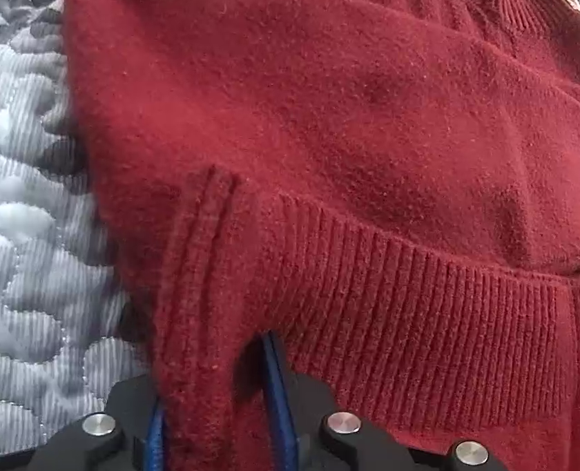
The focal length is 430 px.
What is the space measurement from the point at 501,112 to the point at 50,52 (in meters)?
0.220

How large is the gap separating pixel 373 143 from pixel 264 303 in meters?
0.080

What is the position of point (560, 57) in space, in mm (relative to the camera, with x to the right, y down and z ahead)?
(212, -131, 253)

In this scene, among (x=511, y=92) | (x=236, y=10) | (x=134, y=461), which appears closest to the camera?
(x=134, y=461)

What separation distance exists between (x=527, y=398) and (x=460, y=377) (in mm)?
57

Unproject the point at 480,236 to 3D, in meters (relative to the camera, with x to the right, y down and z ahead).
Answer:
(0.086, 0.001, 0.177)

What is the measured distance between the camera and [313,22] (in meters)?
0.170

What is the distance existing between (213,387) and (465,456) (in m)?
0.062

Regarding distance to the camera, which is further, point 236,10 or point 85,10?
point 236,10

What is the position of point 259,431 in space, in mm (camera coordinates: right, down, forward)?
(-8, 62, 124)

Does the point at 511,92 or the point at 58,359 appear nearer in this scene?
the point at 58,359

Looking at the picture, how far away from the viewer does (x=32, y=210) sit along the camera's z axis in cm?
11.8

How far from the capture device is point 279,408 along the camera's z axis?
90 mm

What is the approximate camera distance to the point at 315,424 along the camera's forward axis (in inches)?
3.32

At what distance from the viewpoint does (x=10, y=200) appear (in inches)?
4.50

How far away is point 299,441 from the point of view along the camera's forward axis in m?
0.079

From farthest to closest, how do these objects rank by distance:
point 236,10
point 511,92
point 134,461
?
point 511,92 > point 236,10 > point 134,461

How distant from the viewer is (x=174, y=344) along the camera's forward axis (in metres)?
0.098

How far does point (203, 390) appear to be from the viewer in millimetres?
97

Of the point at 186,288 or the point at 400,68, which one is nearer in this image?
the point at 186,288

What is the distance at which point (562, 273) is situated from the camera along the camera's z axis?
0.200 metres

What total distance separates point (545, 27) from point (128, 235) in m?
0.319
